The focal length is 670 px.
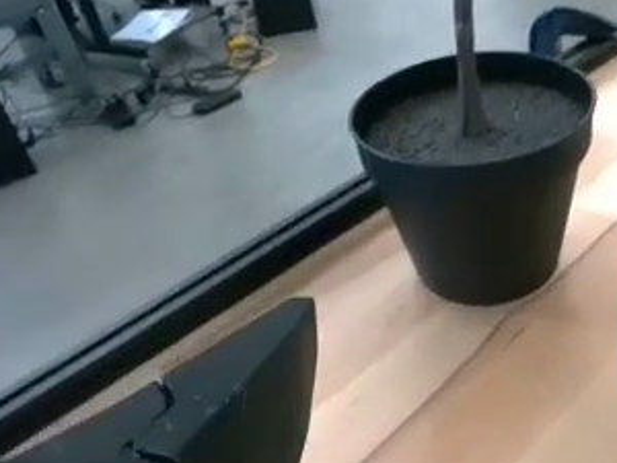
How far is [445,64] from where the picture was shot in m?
0.366

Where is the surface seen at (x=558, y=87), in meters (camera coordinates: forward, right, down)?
(0.334, 0.131, -0.076)

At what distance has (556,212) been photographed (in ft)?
1.015

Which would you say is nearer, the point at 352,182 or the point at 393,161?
the point at 393,161

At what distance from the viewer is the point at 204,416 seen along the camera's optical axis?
0.228 ft

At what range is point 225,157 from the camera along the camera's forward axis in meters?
2.477

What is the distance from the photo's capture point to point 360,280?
0.385 metres

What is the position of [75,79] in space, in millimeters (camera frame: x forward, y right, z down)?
(2970, -965, -644)

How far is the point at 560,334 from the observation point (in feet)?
1.029

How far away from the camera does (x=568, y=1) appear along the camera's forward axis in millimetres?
2864

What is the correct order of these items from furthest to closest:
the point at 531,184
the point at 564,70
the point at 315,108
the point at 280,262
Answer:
the point at 315,108 > the point at 280,262 > the point at 564,70 > the point at 531,184

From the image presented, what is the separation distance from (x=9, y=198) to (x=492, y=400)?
2.581 m

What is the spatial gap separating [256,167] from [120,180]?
1.692ft

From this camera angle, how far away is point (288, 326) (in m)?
0.095

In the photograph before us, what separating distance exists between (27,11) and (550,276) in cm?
278.0

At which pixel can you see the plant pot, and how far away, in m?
(474,173), 0.274 m

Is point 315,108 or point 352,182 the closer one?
point 352,182

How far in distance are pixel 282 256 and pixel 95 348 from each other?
4.38 inches
